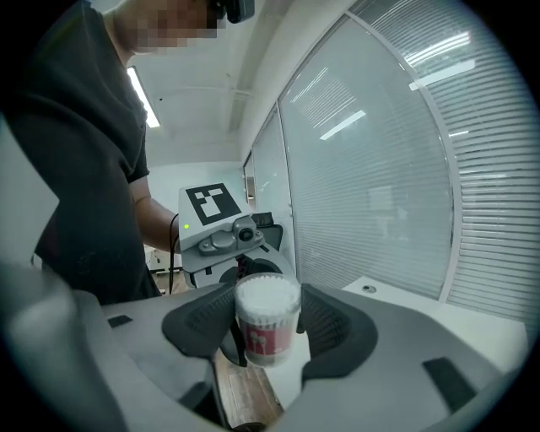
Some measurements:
What's the range from the camera to the point at (241, 107) (metres)? -> 2.21 meters
Farther one, the point at (225, 128) or the point at (248, 250)? -> the point at (225, 128)
Which one is farther, camera-wise: the point at (269, 112) or the point at (370, 140)? -> the point at (269, 112)
Is the point at (221, 225) nearer to the camera than the point at (255, 137), or the other way round? -> the point at (221, 225)
Estimate the real-world distance between the point at (248, 250) and the point at (225, 128). (Unit: metres) -> 3.48 meters
